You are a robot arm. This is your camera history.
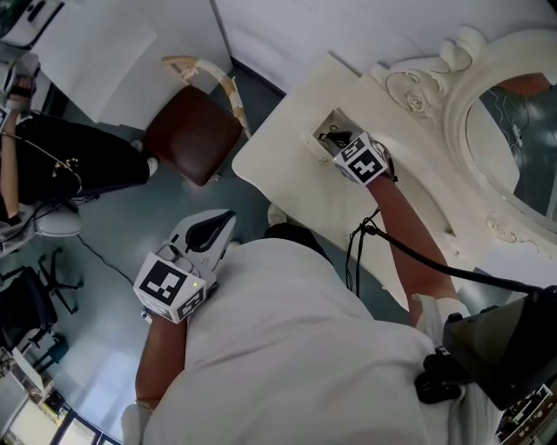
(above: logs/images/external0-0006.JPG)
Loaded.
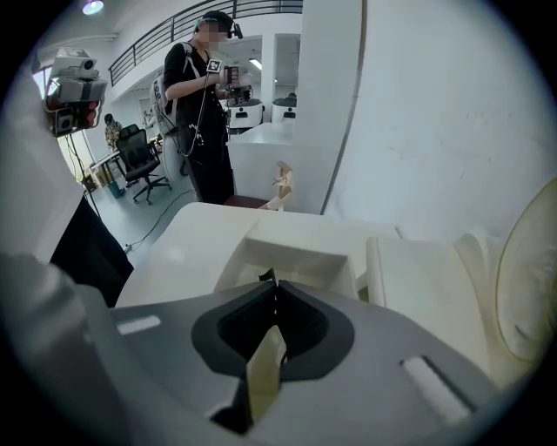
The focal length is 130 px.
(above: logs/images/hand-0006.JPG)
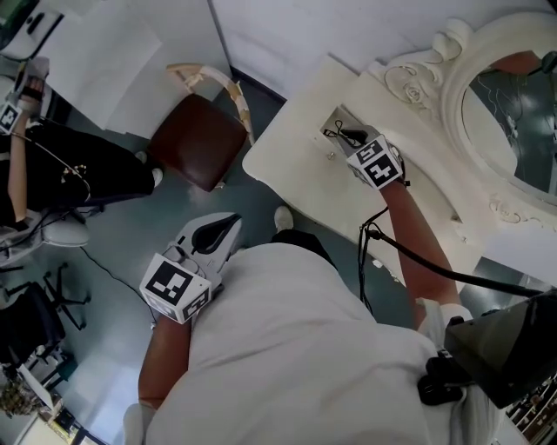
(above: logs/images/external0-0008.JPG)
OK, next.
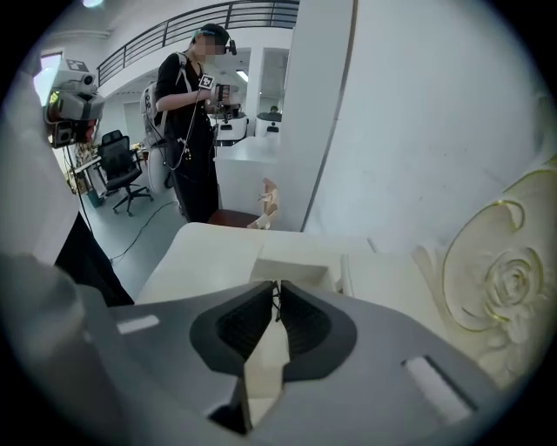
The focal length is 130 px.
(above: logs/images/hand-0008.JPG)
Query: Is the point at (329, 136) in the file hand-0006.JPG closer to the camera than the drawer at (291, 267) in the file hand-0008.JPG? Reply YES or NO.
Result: NO.
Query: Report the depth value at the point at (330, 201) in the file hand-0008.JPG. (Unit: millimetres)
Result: About 620 mm.
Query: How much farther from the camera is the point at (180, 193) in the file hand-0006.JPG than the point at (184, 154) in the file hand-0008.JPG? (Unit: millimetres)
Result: 1080 mm.
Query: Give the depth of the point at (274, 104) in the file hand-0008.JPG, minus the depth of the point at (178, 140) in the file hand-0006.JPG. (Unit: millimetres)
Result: 3454 mm.
